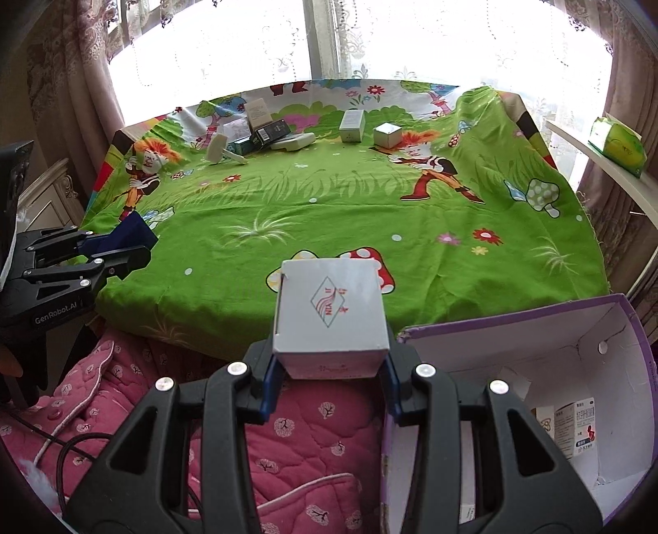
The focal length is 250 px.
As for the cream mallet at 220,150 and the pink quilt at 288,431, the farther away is the cream mallet.
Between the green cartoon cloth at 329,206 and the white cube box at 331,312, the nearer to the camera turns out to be the white cube box.
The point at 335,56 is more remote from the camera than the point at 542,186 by 0.281 metres.
